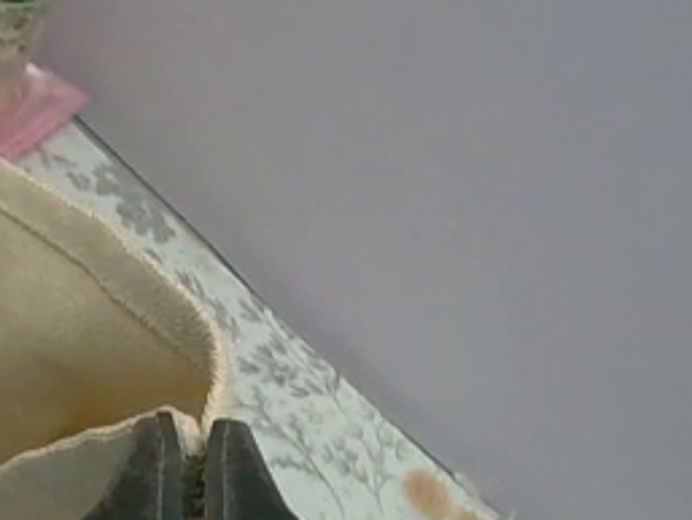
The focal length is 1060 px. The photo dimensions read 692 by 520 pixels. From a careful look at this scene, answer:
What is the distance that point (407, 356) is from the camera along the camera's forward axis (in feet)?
2.560

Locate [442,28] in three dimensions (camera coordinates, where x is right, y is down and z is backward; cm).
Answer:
(5.8, -14.2, -67.2)

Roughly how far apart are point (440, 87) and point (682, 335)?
0.215 meters

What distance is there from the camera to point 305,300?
0.799m

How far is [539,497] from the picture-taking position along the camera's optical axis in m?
0.778

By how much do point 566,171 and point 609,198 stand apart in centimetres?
3.0

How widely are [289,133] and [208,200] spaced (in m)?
0.093

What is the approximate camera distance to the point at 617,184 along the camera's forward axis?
664 mm

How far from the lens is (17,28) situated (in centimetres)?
70.4

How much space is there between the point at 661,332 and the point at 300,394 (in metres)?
0.243

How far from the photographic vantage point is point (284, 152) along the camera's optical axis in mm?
758

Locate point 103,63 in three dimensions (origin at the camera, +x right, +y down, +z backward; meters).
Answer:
(-0.185, -0.150, -0.797)

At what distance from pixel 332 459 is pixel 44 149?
0.309 m

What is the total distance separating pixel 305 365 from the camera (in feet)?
2.546

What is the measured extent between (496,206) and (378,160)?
0.280 feet

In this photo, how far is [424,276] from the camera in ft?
2.452

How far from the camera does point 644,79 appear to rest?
632mm

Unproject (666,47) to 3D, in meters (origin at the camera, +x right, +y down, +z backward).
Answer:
(0.176, -0.118, -0.620)
